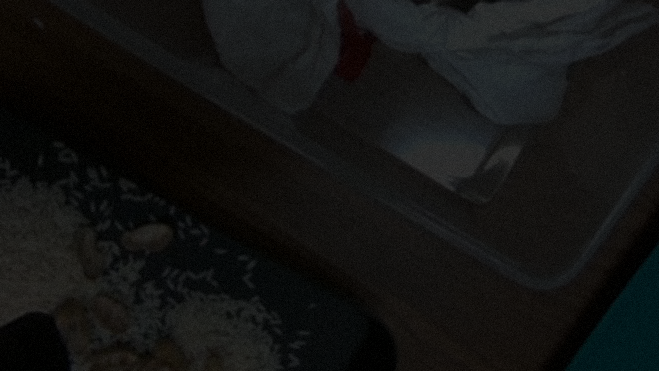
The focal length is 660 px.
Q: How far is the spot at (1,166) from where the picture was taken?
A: About 347 millimetres
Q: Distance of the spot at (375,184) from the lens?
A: About 336 millimetres
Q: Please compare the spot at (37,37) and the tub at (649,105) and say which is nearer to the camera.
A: The tub at (649,105)
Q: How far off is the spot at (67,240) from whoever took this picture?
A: About 353 millimetres
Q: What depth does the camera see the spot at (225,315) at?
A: About 364 millimetres
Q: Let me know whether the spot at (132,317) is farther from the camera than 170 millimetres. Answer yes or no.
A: Yes
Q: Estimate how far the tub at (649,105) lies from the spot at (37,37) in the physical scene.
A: About 302 millimetres
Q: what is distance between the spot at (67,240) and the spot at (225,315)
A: About 90 millimetres
